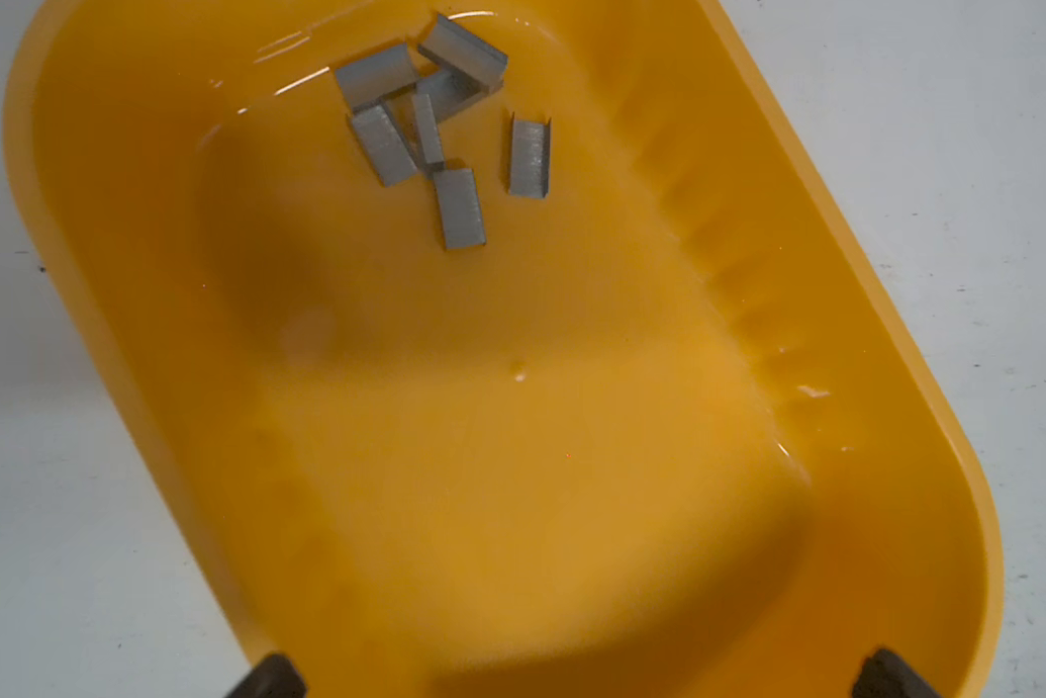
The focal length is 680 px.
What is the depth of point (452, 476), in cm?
20.6
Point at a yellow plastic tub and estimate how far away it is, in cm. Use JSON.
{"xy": [575, 480], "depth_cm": 21.4}
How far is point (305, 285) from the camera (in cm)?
20.4
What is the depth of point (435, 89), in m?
0.220
